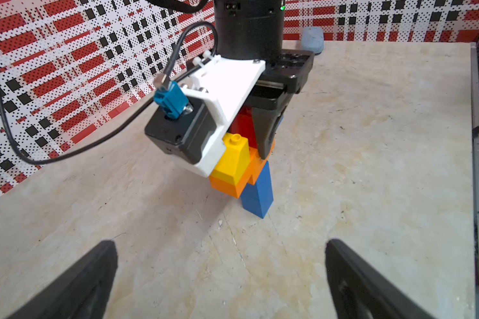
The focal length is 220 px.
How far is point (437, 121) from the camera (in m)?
0.34
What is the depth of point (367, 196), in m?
0.28
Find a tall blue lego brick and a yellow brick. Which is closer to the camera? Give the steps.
Tall blue lego brick: pixel (257, 195), depth ≈ 26.7 cm
Yellow brick: pixel (230, 167), depth ≈ 18.8 cm
Comparison: 18.8 < 26.7
Closer to the camera: yellow brick
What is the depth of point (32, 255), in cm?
33.5
